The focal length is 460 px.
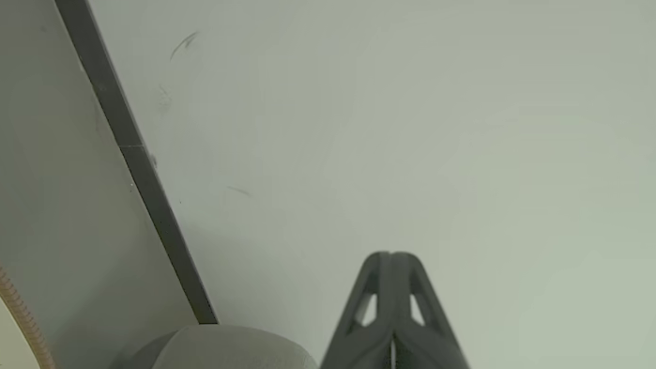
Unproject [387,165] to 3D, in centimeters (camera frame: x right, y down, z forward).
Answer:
(6.6, -2.0, 50.7)

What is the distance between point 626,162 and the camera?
43.6cm

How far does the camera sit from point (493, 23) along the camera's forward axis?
42.9cm

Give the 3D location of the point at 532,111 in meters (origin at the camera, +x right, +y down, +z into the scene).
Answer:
(0.207, -0.075, 0.446)

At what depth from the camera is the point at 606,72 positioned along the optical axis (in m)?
0.415

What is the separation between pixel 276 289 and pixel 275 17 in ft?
1.157

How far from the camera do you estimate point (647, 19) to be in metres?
0.391

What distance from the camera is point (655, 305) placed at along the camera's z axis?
482mm

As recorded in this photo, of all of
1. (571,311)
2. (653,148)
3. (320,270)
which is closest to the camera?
(653,148)

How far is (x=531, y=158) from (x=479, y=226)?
97 millimetres

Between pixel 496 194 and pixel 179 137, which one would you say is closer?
pixel 496 194

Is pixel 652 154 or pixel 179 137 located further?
pixel 179 137

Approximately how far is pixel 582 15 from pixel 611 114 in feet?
0.328

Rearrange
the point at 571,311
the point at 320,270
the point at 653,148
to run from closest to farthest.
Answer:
the point at 653,148, the point at 571,311, the point at 320,270

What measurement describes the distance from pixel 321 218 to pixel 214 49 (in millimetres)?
216

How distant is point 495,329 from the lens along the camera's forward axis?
54.5 cm

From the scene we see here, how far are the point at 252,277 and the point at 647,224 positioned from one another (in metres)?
0.499

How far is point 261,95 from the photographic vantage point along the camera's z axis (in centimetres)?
51.7

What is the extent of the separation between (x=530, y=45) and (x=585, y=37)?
5.0cm

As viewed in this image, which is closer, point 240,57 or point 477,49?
point 477,49

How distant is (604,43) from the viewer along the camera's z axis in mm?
407

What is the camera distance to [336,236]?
0.558 meters

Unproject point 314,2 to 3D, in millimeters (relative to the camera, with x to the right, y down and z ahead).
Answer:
(-11, -176, 468)
